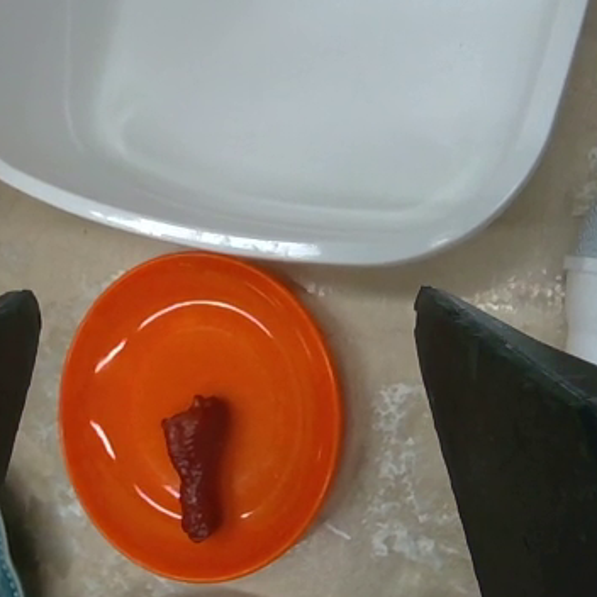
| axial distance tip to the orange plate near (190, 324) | 3.7 inches |
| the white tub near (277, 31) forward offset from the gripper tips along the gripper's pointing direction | 8.6 inches |
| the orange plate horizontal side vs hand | Left |
